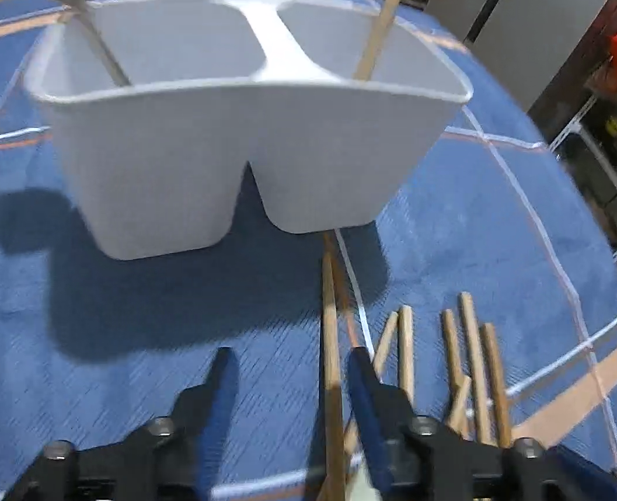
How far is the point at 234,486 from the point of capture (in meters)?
0.11

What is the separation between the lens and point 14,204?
13.7cm

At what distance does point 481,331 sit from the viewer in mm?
175

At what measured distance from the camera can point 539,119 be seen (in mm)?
1224

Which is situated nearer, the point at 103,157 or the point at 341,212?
the point at 103,157

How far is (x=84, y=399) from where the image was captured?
0.11m

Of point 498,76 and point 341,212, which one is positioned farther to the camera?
point 498,76

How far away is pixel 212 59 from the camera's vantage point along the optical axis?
5.30 inches

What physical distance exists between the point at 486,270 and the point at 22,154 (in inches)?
11.20

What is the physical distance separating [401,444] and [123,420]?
0.324 ft

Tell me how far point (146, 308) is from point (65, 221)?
6.3 centimetres

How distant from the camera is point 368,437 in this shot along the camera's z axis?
87 millimetres

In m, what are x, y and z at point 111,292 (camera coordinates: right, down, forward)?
(-0.082, 0.017, 0.133)

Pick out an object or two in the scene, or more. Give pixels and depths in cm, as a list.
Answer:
- white two-compartment caddy (249, 150): 11.2 cm

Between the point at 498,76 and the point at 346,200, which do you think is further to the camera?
the point at 498,76

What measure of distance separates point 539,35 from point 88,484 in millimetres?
1640

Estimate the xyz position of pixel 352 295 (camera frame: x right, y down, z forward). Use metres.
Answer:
(0.020, 0.021, 0.165)

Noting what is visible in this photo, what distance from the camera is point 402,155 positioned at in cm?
13.9
